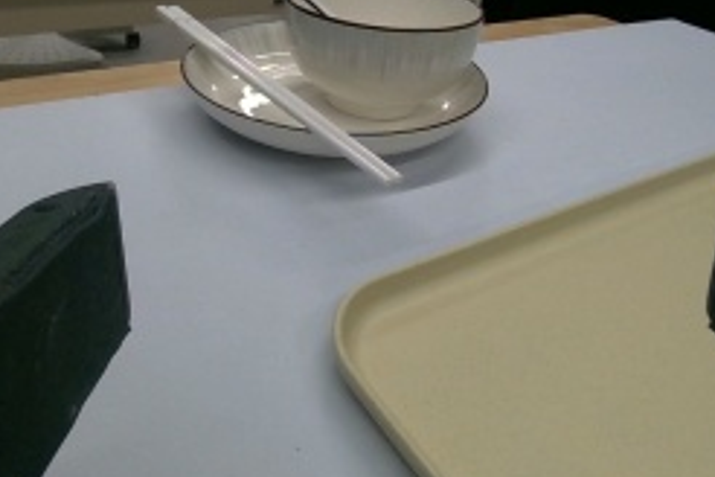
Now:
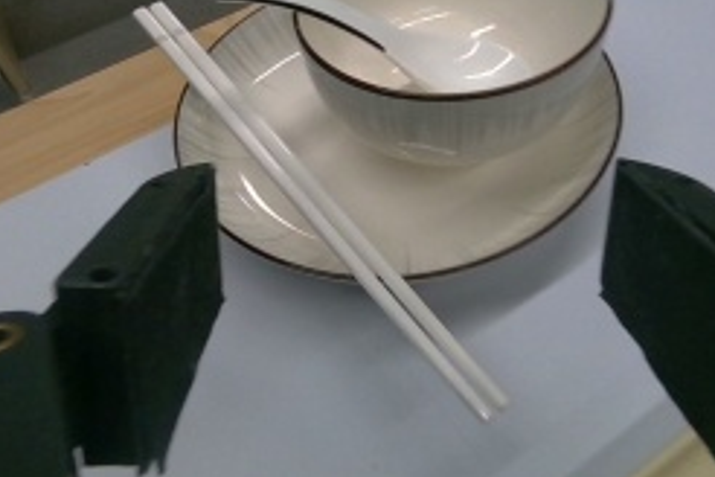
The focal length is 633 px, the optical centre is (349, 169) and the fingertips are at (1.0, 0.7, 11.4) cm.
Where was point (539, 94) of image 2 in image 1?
[435, 43]
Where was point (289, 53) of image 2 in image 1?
[264, 54]
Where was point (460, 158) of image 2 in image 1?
[382, 87]
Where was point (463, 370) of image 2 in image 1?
[377, 168]
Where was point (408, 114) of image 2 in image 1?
[354, 43]
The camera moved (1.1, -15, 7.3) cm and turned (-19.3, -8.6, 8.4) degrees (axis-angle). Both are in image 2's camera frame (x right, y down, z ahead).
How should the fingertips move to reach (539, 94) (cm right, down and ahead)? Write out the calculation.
In image 1: (435, 43)
Lens distortion: small
With the camera's turn undone = (435, 43) rotated by (19.3, 8.6, -8.4) degrees = (515, -235)
Parallax in y = -235 - 94 = -329 px
Pixels from centre = -235 - 169 = -404 px
Depth = (focal length * move down - pixels from centre * move ahead) / parallax = (633 * (-15) - (-404) * 7.3) / (-329) = (-9495 - (-2949.2)) / (-329) = -6545.8 / (-329) = 19.9 cm
Right of the camera = (x - centre x) * depth / focal length = (539 - 349) * 19.9 / 633 = 6.0 cm
Down from the camera = (y - centre y) * depth / focal length = (94 - 169) * 19.9 / 633 = -2.4 cm
From the fingertips = (right, down, depth) - fingertips = (6.0, -2.4, 19.9) - (1.0, 0.7, 11.4) = (5.0, -3.1, 8.5) cm
Would closing now pinch that exact spot? no
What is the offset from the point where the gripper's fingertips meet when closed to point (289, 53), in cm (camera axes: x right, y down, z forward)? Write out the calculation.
In image 1: (264, 54)
Lens distortion: small
With the camera's turn undone = (264, 54) rotated by (19.3, 8.6, -8.4) degrees = (321, -178)
Parallax in y = -178 - 53 = -231 px
Pixels from centre = -178 - 169 = -347 px
Depth = (focal length * move down - pixels from centre * move ahead) / parallax = (633 * (-15) - (-347) * 7.3) / (-231) = (-9495 - (-2533.1)) / (-231) = -6961.9 / (-231) = 30.1 cm
Right of the camera = (x - centre x) * depth / focal length = (289 - 349) * 30.1 / 633 = -2.9 cm
Down from the camera = (y - centre y) * depth / focal length = (53 - 169) * 30.1 / 633 = -5.5 cm
From the fingertips = (right, down, depth) - fingertips = (-2.9, -5.5, 30.1) - (1.0, 0.7, 11.4) = (-3.9, -6.2, 18.7) cm
Would closing now pinch that exact spot? no
